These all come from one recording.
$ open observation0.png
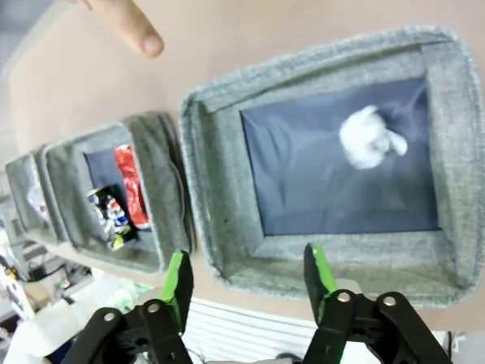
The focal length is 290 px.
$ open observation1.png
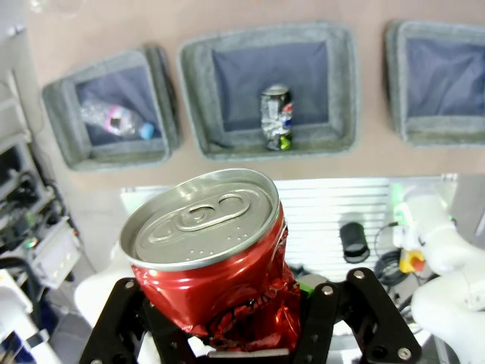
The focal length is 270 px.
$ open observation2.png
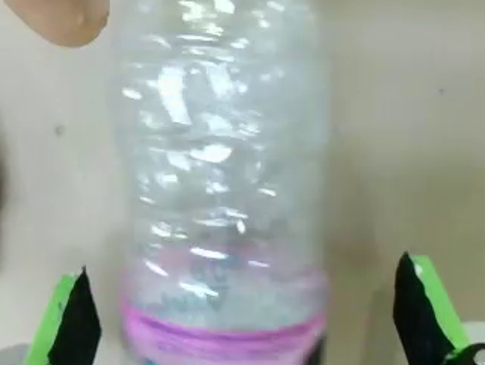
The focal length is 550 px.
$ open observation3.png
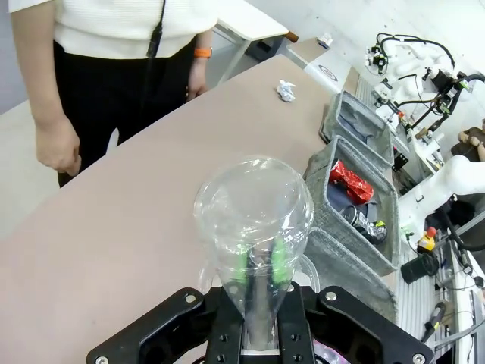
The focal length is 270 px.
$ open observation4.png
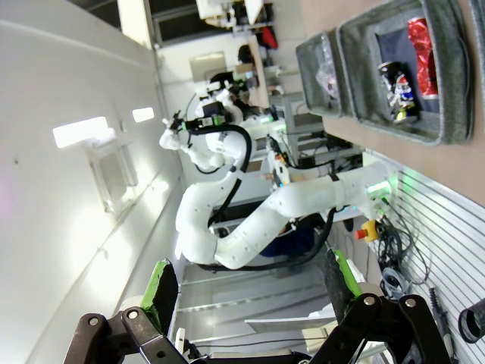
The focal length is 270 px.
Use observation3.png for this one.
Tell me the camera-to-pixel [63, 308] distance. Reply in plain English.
Its depth is about 22.4 centimetres.

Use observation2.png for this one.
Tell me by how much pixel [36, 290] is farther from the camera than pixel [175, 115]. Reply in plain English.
6.6 centimetres.

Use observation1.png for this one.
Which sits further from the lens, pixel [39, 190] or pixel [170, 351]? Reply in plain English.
Pixel [39, 190] is deeper.

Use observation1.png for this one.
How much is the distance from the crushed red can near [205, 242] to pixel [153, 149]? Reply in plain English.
My estimate is 53.3 centimetres.

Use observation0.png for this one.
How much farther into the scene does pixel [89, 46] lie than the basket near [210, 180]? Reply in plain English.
The gap is 12.7 centimetres.

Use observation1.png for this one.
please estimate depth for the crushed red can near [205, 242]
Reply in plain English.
Roughly 9.3 centimetres.

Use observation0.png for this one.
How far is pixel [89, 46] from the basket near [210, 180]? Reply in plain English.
About 37.9 centimetres apart.

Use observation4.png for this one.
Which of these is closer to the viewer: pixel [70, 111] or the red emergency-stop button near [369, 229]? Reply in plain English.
The red emergency-stop button near [369, 229] is nearer.

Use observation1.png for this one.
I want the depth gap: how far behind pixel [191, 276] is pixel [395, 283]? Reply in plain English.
I'd say 77.1 centimetres.

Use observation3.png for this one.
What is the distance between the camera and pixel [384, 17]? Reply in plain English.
Maybe 253.6 centimetres.

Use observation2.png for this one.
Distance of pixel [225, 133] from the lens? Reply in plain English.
Somewhere near 11.3 centimetres.

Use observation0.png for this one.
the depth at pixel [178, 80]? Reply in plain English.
Its depth is about 38.6 centimetres.

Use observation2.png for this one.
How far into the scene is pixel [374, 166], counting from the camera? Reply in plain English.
I'd estimate 15.5 centimetres.

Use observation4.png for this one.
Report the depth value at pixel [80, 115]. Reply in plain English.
The camera is 238.7 centimetres from pixel [80, 115].

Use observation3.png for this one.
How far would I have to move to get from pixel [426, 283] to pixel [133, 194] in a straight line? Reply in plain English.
My estimate is 111.3 centimetres.

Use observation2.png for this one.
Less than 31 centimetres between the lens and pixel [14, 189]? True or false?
true

